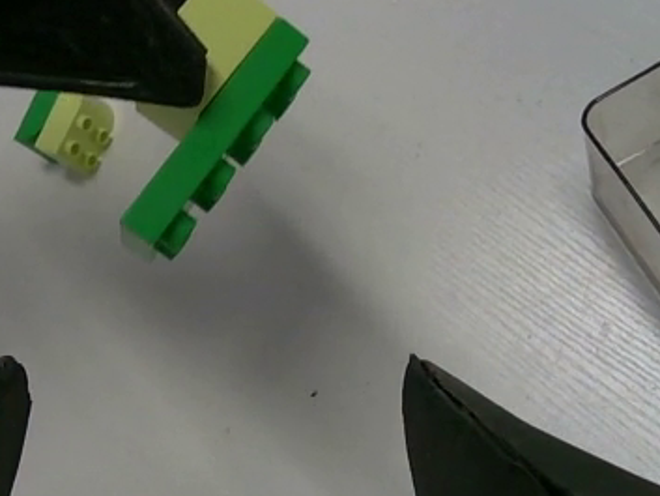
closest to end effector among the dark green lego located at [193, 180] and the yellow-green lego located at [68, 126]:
The dark green lego.
